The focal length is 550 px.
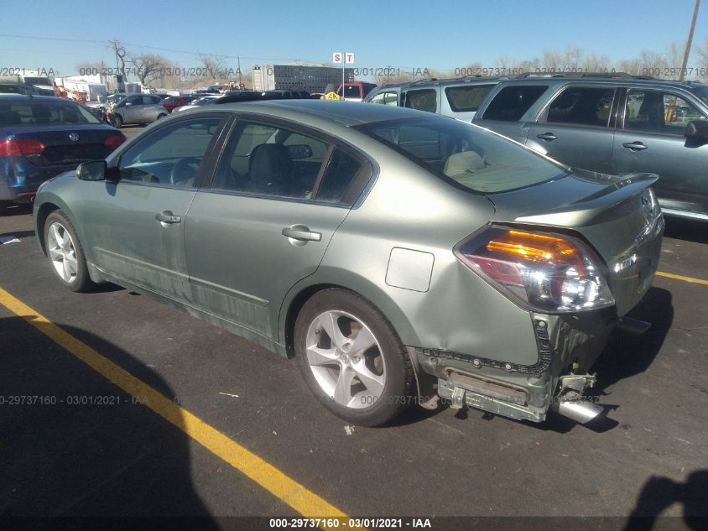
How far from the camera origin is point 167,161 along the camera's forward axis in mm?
4077

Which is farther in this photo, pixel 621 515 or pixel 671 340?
pixel 671 340

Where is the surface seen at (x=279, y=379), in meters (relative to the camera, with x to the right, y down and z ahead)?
(-0.46, 0.71, 3.42)

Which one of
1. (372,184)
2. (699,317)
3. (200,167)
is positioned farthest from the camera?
(699,317)

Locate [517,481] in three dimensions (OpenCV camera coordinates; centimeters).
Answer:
(75, 98, 251)

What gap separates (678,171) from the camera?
5901mm

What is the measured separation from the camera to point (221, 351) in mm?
3796

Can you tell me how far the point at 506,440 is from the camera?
110 inches

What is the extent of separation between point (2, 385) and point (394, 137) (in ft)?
9.11

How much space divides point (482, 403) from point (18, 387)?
2.74 m

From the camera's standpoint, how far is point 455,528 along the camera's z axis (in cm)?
226

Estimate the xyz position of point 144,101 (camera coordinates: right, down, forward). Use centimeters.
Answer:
(-1134, -891, 2988)

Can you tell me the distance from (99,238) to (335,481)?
2765 millimetres

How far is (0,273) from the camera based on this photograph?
5.44 m

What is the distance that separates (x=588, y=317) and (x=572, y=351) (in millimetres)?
167

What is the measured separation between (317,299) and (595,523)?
5.21 ft

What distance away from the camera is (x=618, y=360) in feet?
11.6

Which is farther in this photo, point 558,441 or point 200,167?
point 200,167

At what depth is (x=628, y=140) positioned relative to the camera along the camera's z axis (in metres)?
6.17

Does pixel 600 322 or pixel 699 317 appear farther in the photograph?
pixel 699 317

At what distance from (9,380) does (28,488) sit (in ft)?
3.85

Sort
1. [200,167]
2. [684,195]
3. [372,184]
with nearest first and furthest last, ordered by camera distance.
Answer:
[372,184] → [200,167] → [684,195]

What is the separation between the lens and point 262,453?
8.98ft
